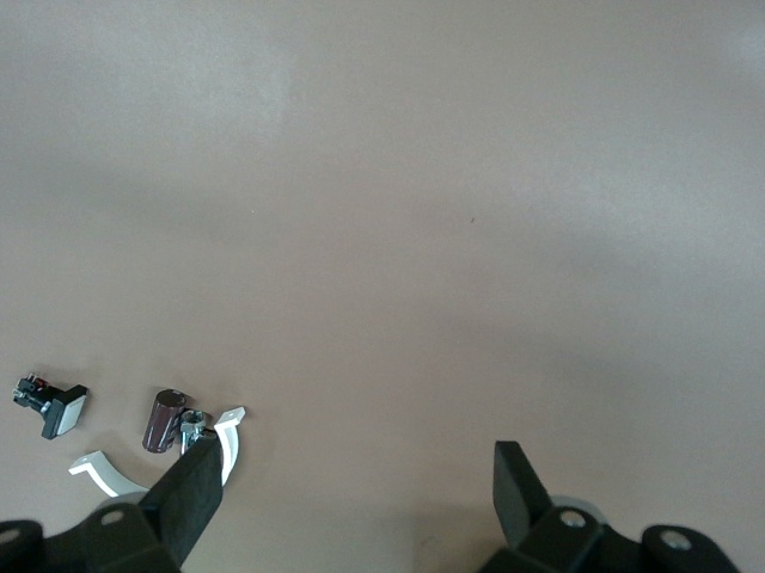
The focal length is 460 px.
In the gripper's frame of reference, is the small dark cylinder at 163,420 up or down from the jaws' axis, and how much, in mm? 96 millimetres down
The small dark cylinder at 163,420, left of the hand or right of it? left
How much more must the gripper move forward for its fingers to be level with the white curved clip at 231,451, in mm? 314 millimetres
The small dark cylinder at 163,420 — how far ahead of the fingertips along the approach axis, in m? 0.297 metres
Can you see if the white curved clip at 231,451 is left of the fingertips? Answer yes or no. yes
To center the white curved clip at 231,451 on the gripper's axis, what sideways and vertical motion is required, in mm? 155 millimetres left; 136 millimetres down
